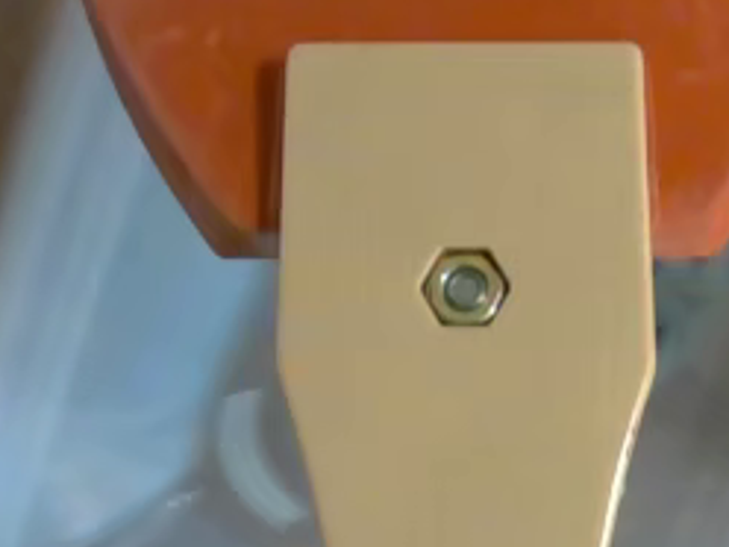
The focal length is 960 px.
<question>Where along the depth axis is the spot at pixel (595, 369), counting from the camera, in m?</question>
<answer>About 0.071 m.</answer>
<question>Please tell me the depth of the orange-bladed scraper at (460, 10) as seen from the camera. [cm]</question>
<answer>Approximately 8.1 cm.</answer>
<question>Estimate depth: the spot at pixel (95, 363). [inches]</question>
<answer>Looks like 10.7 in.</answer>
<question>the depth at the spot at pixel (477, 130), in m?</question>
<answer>It's about 0.075 m away.</answer>
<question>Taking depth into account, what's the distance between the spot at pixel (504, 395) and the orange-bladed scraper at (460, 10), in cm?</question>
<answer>I get 3.3 cm.</answer>
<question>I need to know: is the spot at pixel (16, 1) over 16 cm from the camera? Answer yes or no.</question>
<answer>Yes</answer>
